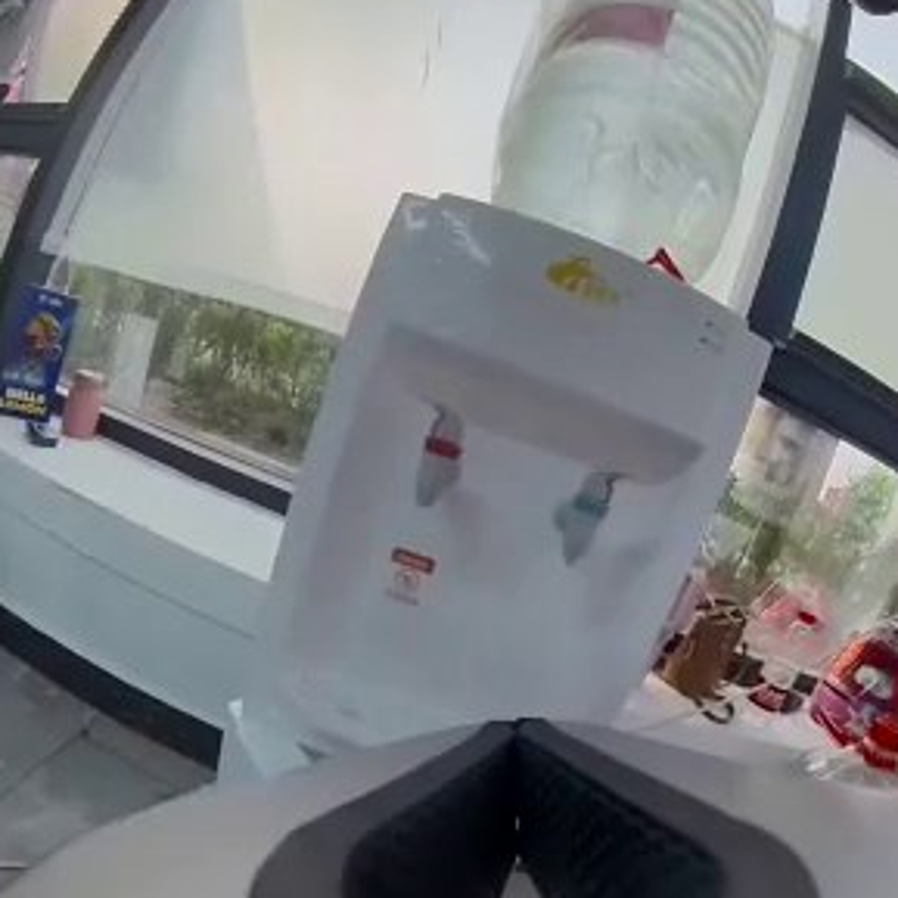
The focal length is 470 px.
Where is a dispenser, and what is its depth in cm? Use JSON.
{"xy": [517, 489], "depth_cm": 33.5}
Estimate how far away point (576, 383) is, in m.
0.314
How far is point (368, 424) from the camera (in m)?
0.318
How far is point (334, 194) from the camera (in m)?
0.858
